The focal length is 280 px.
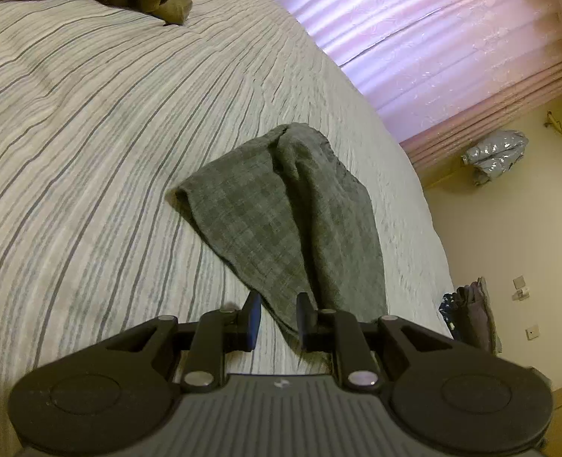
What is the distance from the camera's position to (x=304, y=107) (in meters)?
0.514

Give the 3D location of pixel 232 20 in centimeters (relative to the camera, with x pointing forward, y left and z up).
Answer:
(43.7, 9.9, 41.7)

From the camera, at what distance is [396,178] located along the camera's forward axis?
0.979 metres

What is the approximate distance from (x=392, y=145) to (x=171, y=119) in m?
1.312

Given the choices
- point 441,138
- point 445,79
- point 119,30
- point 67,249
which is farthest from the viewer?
point 441,138

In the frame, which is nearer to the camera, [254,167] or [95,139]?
[95,139]

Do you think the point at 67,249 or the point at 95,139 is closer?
the point at 67,249

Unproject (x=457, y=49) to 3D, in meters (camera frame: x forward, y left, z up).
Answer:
(1.370, -1.253, 1.282)

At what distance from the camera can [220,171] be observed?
198 mm

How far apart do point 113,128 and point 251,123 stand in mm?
149

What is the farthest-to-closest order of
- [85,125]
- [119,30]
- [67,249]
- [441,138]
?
[441,138]
[119,30]
[85,125]
[67,249]

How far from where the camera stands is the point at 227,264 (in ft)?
0.604

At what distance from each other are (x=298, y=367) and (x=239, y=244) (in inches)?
4.04

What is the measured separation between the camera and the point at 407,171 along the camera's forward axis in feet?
4.303

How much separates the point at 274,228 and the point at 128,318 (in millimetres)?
138

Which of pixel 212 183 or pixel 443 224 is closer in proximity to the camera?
pixel 212 183

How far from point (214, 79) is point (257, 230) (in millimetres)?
168

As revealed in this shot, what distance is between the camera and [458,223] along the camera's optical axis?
2.061 m

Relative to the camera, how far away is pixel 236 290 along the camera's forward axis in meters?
0.179

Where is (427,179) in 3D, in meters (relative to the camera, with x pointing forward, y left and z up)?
(2.255, -1.335, 0.450)

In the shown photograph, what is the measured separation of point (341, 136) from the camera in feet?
1.997

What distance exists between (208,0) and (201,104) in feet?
1.278

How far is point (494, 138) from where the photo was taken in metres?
1.732
